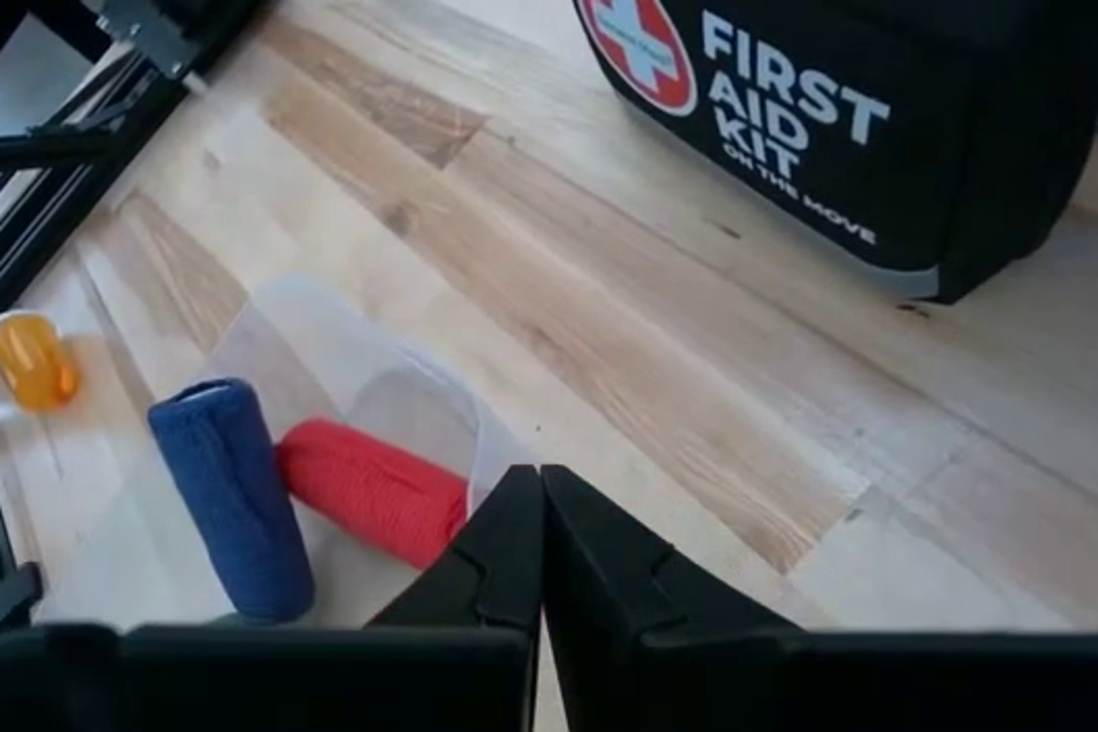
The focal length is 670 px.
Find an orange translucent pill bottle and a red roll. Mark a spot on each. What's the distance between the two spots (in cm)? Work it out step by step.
Orange translucent pill bottle: pixel (25, 349), depth ≈ 45.5 cm
Red roll: pixel (388, 496), depth ≈ 26.4 cm
Offset across the image ≈ 28.1 cm
Depth offset = 45.5 − 26.4 = 19.1 cm
Straight-line distance = √(offset across the image² + depth offset²) = √(28.1² + 19.1²) = 34.0 cm
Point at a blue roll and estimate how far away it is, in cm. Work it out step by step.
Pixel: (210, 428)
Edge pixels: (195, 522), (283, 486)
Apparent size = √((283 − 195)² + (522 − 486)²) = 95 px
Real size ≈ 3.7 cm
Distance from the camera = focal length × real size ÷ apparent size = 670 × 3.7 ÷ 95 = 26.1 cm
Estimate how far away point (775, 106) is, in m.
0.193
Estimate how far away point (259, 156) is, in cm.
46.4
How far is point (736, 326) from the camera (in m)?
0.266
